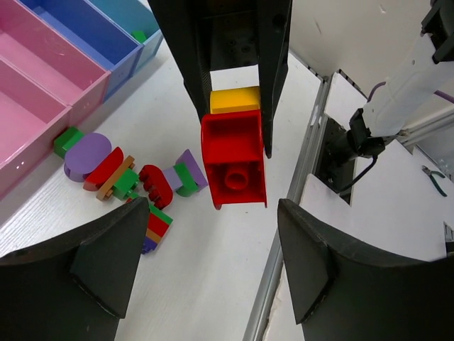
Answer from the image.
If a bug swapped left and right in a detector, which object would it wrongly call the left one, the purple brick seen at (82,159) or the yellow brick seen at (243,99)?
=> The yellow brick
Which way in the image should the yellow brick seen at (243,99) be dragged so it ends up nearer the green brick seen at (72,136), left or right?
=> Left
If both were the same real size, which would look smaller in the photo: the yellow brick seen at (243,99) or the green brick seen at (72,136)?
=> The green brick
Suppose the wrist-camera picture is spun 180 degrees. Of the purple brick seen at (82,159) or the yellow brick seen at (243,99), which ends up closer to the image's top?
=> The purple brick
